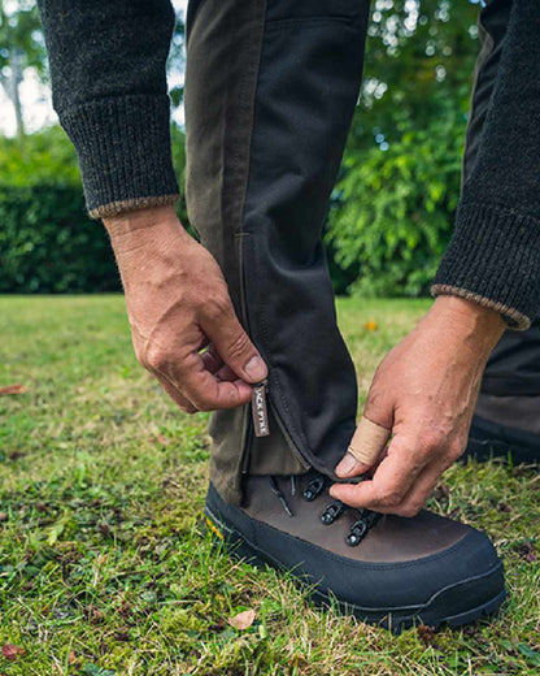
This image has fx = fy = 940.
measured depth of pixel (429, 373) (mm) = 797
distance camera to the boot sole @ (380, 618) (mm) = 834
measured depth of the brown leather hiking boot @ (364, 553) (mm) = 857
